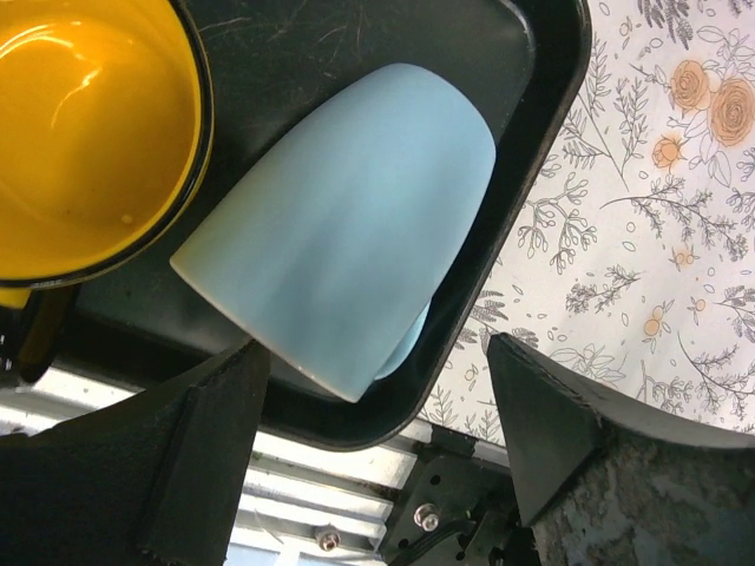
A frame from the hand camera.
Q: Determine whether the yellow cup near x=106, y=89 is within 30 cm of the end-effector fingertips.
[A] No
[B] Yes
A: [B] Yes
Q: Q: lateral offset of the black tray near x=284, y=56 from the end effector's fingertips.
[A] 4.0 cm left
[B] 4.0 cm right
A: [A] 4.0 cm left
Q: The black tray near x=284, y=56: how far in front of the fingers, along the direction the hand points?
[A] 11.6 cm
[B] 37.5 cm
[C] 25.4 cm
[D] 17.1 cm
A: [A] 11.6 cm
